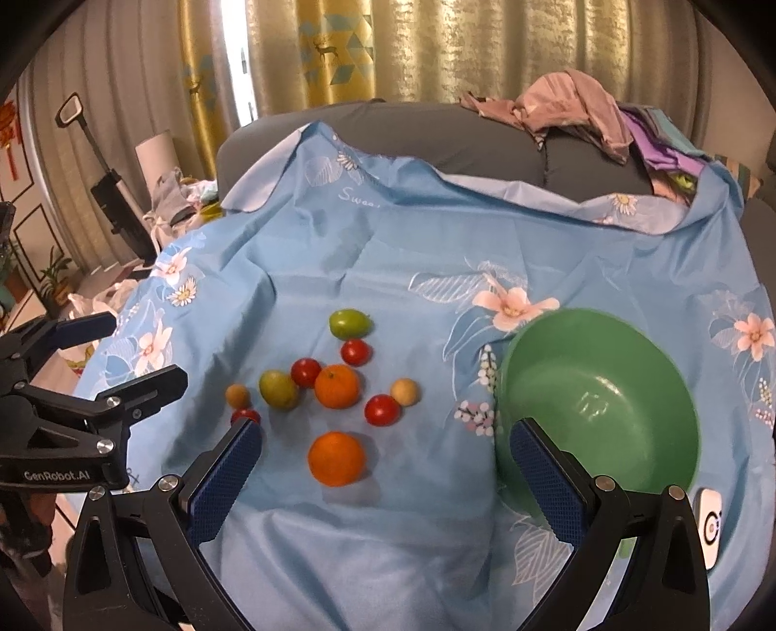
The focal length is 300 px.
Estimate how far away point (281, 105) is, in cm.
76.4
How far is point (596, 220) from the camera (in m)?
0.441
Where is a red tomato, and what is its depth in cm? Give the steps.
Position in the image: (381, 410)
Edge pixels: (364, 410), (401, 410)
Apparent span = 401 − 364 = 37 px
True span ≈ 3.2 cm
Depth = focal length × true span / apparent span = 300 × 3.2 / 37 = 25.9 cm
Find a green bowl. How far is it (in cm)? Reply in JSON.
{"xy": [605, 393], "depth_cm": 24.4}
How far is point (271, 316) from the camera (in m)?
0.355
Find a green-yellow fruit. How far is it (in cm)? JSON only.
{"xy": [279, 389], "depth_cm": 25.7}
